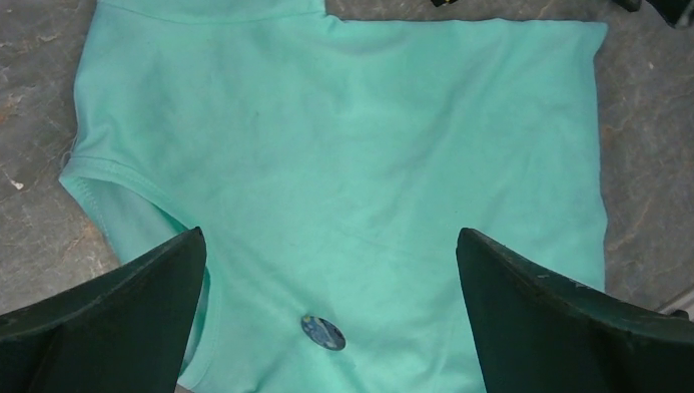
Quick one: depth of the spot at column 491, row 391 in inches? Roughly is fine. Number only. 5
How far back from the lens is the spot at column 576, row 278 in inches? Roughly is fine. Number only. 21
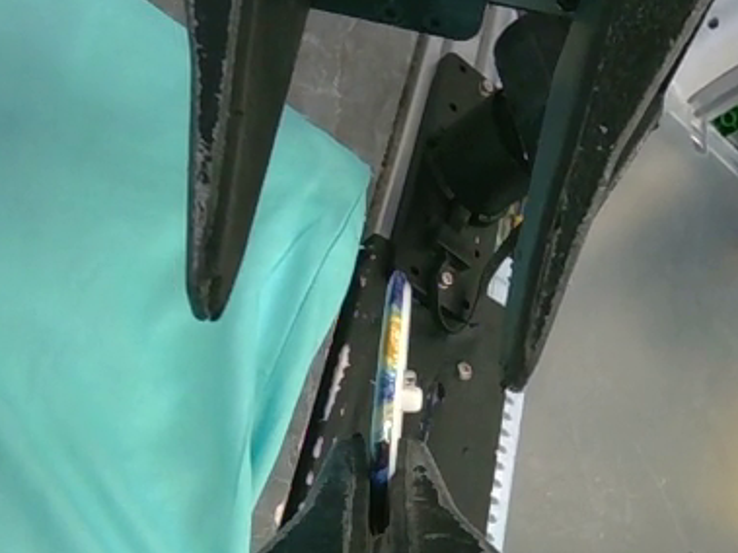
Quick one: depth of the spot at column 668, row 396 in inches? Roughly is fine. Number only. 24
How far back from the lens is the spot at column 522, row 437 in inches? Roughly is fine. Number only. 20
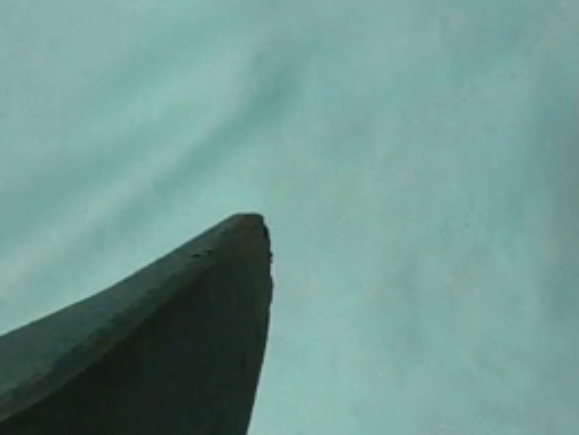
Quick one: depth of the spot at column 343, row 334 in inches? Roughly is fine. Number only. 10
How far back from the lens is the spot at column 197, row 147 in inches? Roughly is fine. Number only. 10
